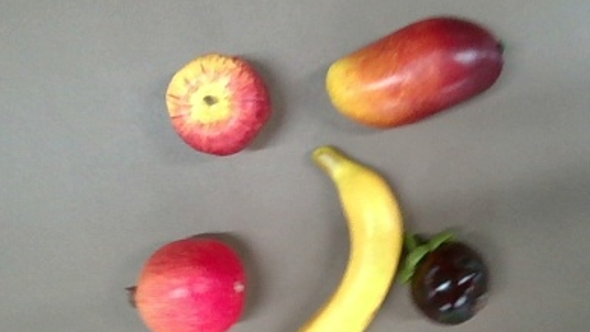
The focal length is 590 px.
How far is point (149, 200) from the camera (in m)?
0.47
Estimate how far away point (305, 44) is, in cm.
44.4
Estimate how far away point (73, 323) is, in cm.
48.6
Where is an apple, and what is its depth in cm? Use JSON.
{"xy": [219, 100], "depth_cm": 39.0}
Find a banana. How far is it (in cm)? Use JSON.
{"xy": [370, 206], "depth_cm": 42.5}
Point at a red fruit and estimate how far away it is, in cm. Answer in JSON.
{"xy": [188, 294], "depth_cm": 40.4}
